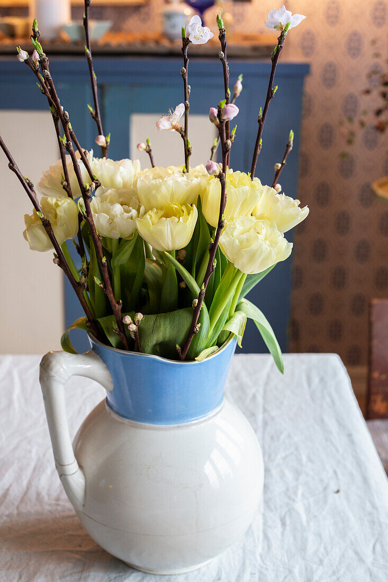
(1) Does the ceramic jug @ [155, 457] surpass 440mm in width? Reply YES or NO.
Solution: NO
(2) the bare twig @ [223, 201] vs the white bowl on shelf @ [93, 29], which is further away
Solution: white bowl on shelf
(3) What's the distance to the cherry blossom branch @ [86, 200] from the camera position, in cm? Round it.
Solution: 77
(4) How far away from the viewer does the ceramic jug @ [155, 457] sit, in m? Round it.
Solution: 0.86
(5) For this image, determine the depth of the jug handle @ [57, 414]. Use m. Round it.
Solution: 0.86
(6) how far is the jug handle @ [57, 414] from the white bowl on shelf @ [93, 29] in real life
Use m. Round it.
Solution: 1.63
